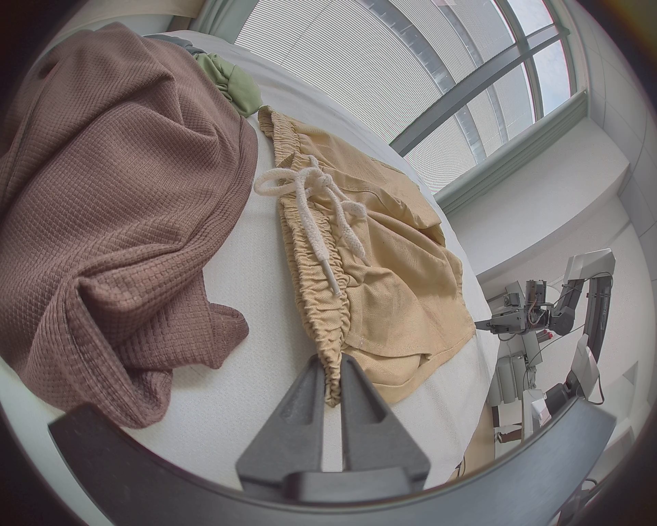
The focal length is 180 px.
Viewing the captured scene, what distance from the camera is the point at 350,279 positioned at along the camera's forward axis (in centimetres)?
10.4

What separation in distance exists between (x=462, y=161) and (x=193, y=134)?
2.02m

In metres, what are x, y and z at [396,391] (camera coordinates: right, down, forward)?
(0.051, 0.095, 0.111)

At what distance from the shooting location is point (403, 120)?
1053 mm

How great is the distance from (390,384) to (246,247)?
0.14m

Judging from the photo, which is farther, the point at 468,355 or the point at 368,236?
the point at 468,355

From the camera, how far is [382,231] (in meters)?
0.16

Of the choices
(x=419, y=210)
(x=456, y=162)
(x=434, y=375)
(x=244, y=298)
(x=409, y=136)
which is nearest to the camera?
(x=244, y=298)

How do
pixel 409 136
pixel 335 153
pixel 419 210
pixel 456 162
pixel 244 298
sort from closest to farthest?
pixel 244 298
pixel 335 153
pixel 419 210
pixel 409 136
pixel 456 162

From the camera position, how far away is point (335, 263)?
4.00 inches

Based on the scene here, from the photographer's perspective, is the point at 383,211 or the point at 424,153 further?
the point at 424,153

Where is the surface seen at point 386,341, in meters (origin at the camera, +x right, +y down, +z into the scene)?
(0.041, 0.055, 0.117)

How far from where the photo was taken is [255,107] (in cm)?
17.0

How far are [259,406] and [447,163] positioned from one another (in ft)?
6.46

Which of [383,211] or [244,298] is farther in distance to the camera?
[383,211]

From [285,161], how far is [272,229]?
0.205 ft

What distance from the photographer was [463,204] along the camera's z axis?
1.59m

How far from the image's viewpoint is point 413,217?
8.66 inches

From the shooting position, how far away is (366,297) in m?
0.11

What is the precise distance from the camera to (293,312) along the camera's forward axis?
0.11m

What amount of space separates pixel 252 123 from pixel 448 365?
1.361 ft

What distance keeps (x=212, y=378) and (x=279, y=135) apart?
0.21m

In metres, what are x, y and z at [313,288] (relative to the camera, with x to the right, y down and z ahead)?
(-0.007, 0.012, 0.087)
